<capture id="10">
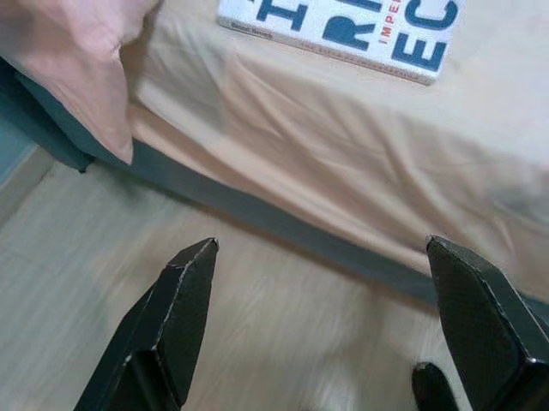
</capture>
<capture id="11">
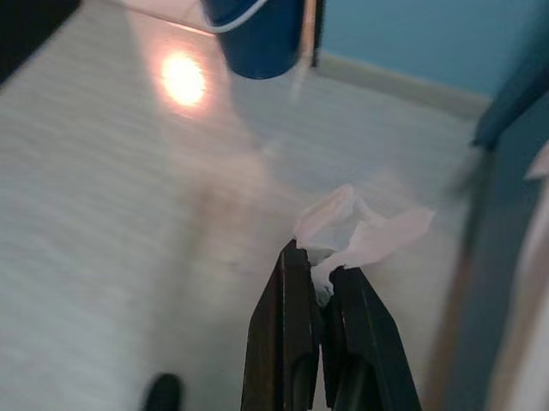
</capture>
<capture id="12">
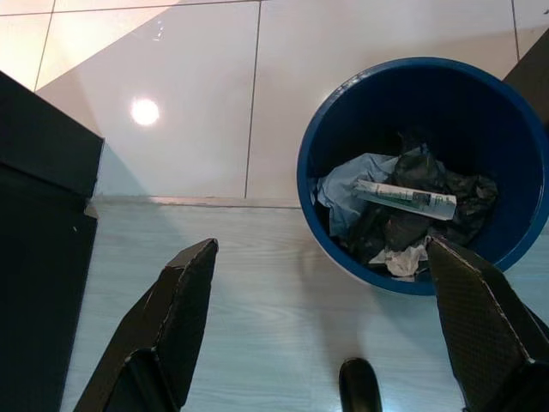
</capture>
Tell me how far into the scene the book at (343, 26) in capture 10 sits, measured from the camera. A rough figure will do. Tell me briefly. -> 30 cm from the camera.
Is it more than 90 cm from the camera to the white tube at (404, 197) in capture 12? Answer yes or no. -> no
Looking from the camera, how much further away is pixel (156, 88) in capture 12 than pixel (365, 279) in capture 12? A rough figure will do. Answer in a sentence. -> It's 42 cm farther away.
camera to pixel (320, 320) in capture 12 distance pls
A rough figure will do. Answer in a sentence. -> Pixel (320, 320) in capture 12 sits about 66 cm away.
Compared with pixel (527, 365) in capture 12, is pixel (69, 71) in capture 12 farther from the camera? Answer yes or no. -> yes
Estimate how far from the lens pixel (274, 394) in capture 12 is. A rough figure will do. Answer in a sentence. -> I'd say 64 cm.
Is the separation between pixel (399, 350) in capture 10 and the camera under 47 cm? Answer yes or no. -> no
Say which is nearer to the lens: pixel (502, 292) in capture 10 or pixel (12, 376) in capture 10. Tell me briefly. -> Pixel (502, 292) in capture 10, it seems.
